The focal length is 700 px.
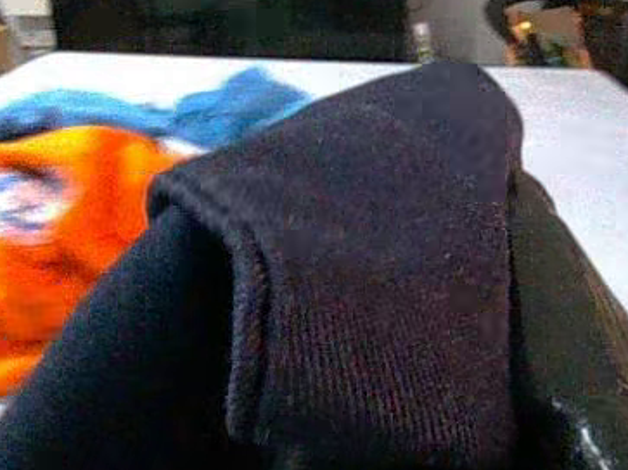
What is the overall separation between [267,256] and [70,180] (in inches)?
13.17

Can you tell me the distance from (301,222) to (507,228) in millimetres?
23

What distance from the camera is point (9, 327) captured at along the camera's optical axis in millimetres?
334

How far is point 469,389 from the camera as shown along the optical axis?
5.8cm

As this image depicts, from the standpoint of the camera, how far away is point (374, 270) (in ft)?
0.201

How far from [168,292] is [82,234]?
12.09 inches

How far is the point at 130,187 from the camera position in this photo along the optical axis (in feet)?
1.241

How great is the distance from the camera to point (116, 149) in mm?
391

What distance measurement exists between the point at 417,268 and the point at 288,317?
0.013m

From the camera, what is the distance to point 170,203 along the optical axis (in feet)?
0.222

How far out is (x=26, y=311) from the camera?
1.104 feet

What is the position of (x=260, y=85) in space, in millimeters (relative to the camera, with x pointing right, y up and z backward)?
(-39, 110, -522)

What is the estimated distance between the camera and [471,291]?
6.3 centimetres

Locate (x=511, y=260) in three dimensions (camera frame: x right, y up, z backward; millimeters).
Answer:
(20, -3, -72)

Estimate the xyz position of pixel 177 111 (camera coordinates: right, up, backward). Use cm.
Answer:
(-9.8, 9.0, -52.2)

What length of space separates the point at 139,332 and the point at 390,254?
0.022 metres

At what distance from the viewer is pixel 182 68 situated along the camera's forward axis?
914 mm
